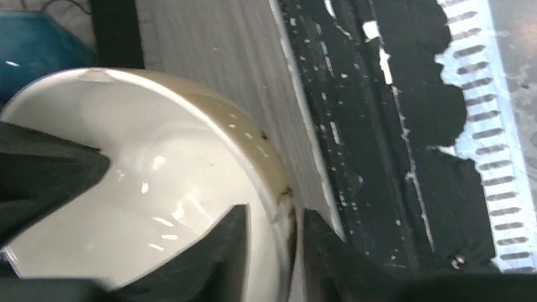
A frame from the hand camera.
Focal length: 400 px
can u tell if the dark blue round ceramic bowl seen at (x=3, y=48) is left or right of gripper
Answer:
Left for the dark blue round ceramic bowl seen at (x=3, y=48).
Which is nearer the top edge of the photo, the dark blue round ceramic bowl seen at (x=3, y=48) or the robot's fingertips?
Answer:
The dark blue round ceramic bowl seen at (x=3, y=48) is closer to the top edge than the robot's fingertips.
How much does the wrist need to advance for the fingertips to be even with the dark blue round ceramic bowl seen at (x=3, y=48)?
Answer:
0.144 meters from the fingertips.
